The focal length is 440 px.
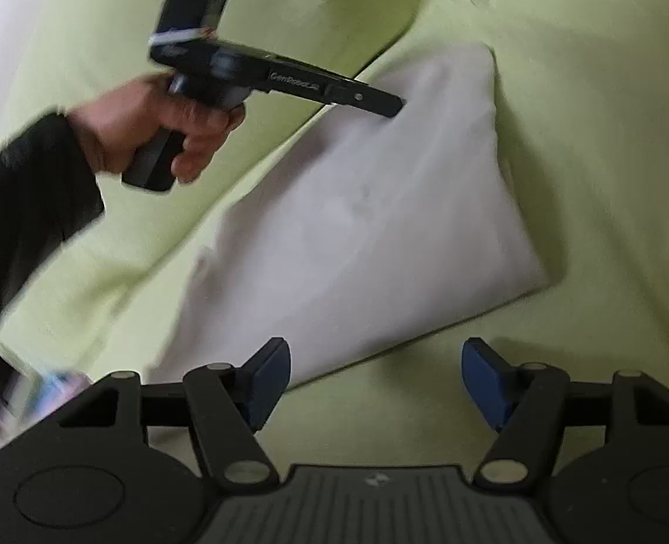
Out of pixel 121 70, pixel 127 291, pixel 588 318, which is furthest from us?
pixel 127 291

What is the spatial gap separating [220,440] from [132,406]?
0.022 meters

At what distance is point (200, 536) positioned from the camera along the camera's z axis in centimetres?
4.9

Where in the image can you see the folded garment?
[361,216]

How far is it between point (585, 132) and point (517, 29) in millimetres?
130

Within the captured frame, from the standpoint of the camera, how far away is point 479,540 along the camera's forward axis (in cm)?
4.6

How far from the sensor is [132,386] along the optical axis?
84mm

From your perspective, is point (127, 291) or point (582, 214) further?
point (127, 291)

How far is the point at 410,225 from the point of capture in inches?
8.73

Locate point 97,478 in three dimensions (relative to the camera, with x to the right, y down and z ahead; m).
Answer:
(-0.037, 0.032, 0.055)

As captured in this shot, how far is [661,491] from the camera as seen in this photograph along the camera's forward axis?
45mm

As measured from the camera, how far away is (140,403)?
0.080m

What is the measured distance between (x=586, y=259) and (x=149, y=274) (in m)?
0.832

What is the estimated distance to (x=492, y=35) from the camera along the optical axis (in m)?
0.262

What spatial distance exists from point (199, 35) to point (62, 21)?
367 mm

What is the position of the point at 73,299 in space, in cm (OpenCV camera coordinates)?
(-63.3, 7.2, 92.5)

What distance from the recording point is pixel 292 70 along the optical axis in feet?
0.907

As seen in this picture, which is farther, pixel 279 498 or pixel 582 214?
pixel 582 214
